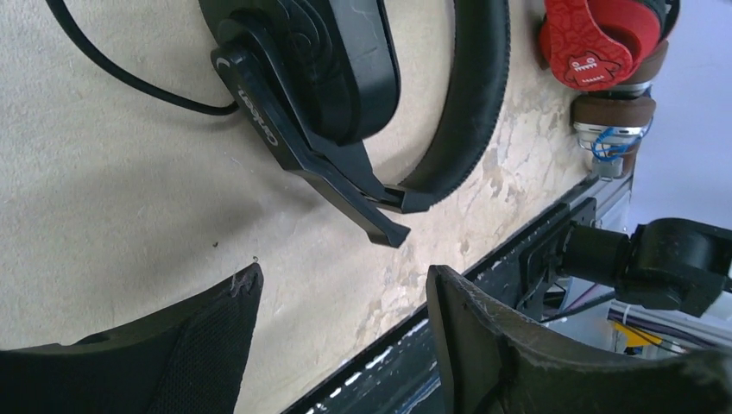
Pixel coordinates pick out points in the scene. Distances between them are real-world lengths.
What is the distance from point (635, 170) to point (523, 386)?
2.323 feet

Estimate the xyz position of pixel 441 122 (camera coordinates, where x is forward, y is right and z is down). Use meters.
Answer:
(0.255, 0.048, -0.060)

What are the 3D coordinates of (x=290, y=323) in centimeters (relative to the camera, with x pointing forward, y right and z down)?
(20.6, -4.5, 6.3)

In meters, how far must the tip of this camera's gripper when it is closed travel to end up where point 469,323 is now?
0.057

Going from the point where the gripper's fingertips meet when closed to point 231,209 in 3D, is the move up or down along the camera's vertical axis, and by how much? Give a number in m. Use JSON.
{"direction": "up", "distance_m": 0.026}

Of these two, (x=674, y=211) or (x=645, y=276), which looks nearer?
(x=645, y=276)

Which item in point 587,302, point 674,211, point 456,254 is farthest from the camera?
point 674,211

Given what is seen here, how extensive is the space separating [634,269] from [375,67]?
37.0 centimetres

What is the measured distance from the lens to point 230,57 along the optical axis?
0.368 ft

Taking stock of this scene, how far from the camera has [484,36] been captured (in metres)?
0.237

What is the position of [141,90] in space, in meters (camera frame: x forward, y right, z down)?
(0.137, -0.086, -0.045)

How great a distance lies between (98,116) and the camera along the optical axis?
130mm

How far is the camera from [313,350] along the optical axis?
0.725ft

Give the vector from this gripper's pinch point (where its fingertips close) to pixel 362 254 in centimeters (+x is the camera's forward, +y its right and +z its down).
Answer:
(8.6, 0.2, 0.3)

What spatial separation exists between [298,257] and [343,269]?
0.034m

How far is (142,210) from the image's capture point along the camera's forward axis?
0.476 feet

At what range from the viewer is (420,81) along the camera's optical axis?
0.785ft

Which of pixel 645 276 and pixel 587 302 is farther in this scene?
pixel 587 302

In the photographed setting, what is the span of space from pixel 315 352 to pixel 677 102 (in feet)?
2.117

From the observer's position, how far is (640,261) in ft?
1.184

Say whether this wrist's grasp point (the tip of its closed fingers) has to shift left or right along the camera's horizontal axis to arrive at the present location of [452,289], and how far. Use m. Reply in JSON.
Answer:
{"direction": "right", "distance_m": 0.035}

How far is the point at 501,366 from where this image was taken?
0.079m

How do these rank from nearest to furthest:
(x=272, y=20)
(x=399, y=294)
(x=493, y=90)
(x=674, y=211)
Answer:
(x=272, y=20) → (x=493, y=90) → (x=399, y=294) → (x=674, y=211)

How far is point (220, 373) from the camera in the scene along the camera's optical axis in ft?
0.347

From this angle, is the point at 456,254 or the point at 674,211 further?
the point at 674,211

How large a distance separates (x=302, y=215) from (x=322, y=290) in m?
0.049

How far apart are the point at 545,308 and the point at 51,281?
1.550 feet
